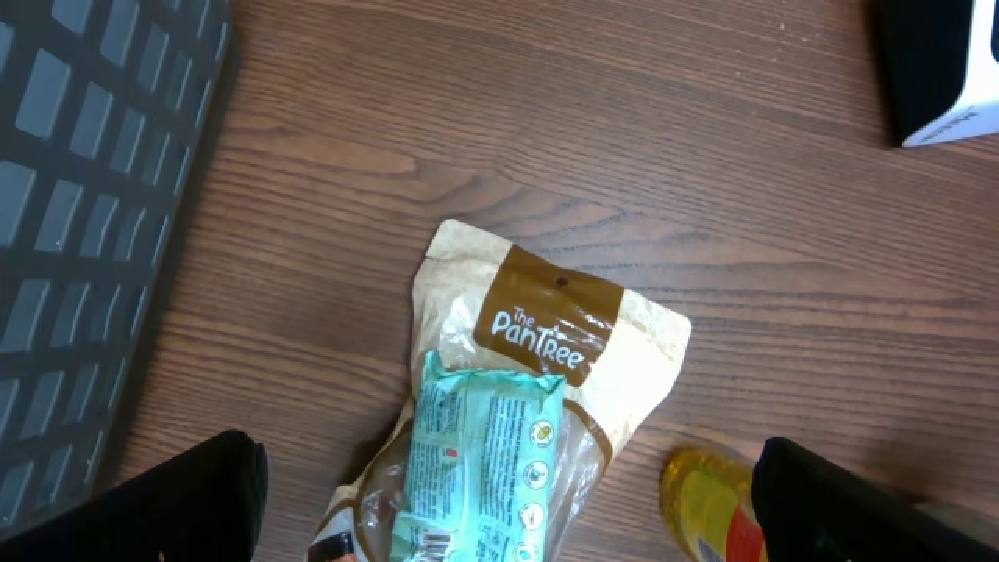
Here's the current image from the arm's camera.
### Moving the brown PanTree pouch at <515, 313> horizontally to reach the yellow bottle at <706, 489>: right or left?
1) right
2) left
1)

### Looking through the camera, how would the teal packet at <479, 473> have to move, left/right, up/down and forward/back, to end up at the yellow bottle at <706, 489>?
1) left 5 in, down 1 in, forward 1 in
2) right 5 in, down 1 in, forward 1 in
2)

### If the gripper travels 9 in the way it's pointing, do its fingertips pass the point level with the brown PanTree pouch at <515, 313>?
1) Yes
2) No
1)

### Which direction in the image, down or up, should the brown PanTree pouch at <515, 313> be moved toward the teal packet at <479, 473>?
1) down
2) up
1)

